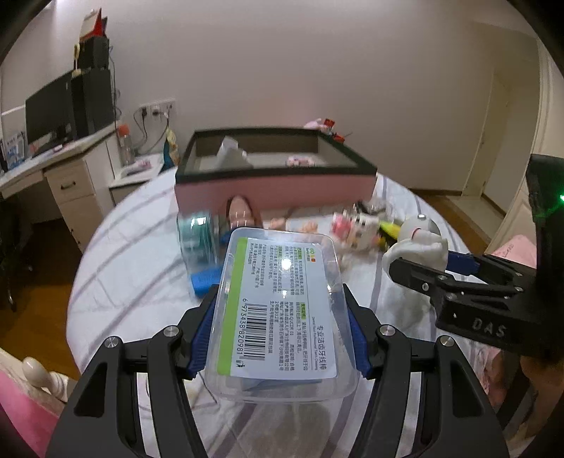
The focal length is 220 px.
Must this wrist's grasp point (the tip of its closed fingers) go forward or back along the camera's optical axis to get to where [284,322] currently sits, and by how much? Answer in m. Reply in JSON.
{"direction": "back", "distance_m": 0.047}

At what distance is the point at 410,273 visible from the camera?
130 mm

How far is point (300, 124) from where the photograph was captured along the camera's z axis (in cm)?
134.4

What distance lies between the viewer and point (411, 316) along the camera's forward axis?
6.35 inches

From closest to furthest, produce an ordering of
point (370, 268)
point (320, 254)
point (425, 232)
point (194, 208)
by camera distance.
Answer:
point (320, 254) → point (425, 232) → point (370, 268) → point (194, 208)

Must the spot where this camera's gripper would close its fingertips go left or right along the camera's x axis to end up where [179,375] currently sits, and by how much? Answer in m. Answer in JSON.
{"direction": "left", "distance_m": 0.032}

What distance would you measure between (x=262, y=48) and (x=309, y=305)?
4.689 ft

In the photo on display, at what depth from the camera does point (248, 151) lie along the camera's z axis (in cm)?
43.8

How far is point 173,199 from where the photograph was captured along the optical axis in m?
0.286

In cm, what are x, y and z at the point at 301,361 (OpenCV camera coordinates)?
(0.9, 4.9, 7.1)

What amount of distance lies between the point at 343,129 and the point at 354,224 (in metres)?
1.487

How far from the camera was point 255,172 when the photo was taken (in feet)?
0.815

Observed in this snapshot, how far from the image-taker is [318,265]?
11.0 centimetres

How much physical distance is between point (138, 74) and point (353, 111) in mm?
1481

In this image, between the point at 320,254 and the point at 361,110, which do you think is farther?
the point at 361,110

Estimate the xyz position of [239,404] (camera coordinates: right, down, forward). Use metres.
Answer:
(-0.024, 0.111, 0.106)

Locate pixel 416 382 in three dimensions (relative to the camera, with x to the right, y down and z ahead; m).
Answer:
(0.108, 0.116, 0.111)

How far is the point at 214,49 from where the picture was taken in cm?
89.2

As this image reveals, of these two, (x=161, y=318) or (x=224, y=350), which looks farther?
(x=161, y=318)

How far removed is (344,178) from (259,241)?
0.210 m

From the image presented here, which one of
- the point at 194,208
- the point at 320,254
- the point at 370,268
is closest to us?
the point at 320,254

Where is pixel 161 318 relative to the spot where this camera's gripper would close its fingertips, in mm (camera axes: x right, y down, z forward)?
(-93, 35, 18)

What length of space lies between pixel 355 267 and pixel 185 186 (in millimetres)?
210

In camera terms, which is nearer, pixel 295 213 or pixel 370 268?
pixel 370 268

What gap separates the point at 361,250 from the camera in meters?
0.232

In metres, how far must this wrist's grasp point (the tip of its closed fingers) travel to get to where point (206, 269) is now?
0.085

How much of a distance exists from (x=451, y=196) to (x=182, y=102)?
3159mm
